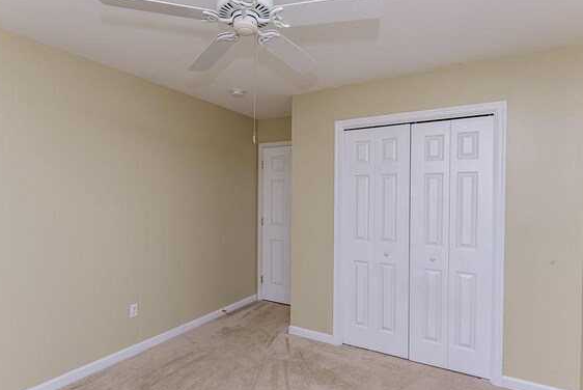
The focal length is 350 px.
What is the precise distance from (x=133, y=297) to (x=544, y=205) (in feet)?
10.7

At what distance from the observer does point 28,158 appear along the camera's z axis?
2.31 m

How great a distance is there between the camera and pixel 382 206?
310cm

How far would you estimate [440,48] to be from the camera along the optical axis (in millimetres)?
2459

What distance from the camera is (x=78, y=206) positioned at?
2.60 metres

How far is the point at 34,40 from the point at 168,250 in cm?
194

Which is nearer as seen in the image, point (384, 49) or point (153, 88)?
point (384, 49)

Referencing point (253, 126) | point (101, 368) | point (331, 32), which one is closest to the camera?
point (331, 32)

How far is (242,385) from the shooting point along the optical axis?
2522 millimetres

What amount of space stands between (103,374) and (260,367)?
1196 millimetres

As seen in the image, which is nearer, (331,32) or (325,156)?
(331,32)

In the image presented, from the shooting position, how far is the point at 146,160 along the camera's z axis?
10.3 ft

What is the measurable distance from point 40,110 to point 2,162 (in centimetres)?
43

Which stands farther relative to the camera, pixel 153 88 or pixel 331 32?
pixel 153 88

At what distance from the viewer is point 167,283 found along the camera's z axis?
333cm

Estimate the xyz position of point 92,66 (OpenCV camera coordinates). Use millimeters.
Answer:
(-1528, -984, 2694)

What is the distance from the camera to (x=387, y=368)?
2.81 metres

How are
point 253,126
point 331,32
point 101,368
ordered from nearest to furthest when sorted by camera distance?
point 331,32
point 101,368
point 253,126

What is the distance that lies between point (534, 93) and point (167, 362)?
3.43 m

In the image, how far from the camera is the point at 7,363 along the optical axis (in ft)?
7.14

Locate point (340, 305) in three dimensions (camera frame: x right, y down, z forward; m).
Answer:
(0.45, 1.02, 3.26)

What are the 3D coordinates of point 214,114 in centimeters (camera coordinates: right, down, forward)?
(-85, -89, 388)

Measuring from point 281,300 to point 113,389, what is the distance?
234cm
